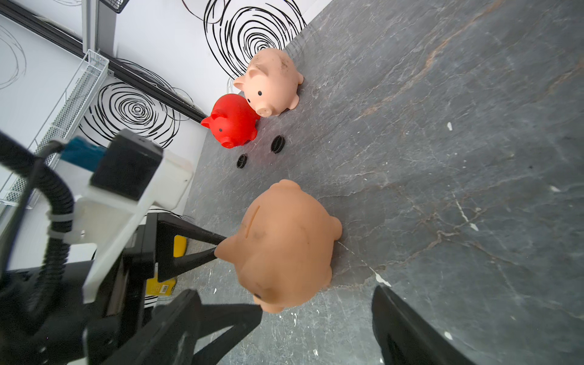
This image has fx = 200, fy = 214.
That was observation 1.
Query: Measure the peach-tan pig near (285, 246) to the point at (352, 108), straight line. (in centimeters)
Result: 21.3 centimeters.
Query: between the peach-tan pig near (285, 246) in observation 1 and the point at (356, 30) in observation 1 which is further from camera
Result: The point at (356, 30) in observation 1.
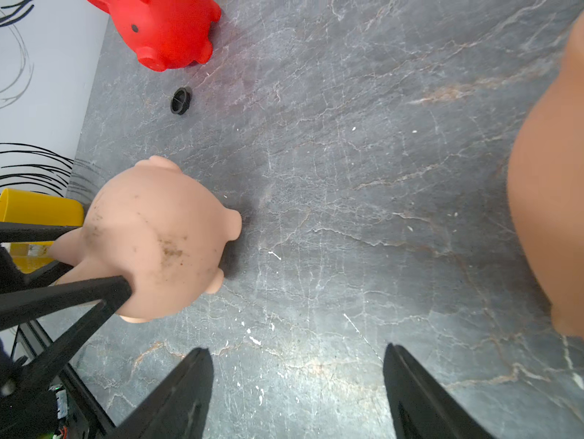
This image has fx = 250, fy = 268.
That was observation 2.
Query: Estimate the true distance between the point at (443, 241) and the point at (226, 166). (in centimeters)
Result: 22.1 centimeters.
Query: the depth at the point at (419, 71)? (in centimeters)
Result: 18.0 centimeters.
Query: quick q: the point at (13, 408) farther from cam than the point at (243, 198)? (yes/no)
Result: No.
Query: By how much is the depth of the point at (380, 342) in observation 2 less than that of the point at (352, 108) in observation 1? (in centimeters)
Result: 12.6 centimeters.
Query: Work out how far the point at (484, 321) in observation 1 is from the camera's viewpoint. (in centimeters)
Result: 13.9 centimeters.
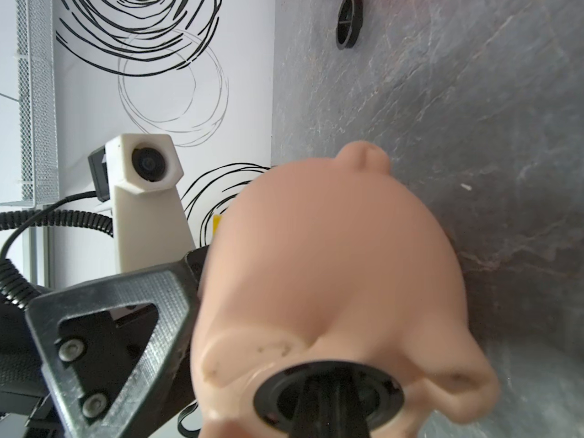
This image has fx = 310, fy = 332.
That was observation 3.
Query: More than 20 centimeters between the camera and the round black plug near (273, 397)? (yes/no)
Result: No.
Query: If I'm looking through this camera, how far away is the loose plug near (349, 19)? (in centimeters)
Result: 22.3 centimeters.
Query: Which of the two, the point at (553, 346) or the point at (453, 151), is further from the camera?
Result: The point at (453, 151).
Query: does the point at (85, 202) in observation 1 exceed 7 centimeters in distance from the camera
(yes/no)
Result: Yes.
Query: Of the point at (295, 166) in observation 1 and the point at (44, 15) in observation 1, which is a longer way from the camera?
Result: The point at (44, 15) in observation 1.
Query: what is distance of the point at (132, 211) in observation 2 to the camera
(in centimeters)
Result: 16.3 centimeters.
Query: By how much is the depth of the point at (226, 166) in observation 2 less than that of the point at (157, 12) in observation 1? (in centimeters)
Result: 29.6 centimeters.
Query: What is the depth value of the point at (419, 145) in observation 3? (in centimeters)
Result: 14.4 centimeters.
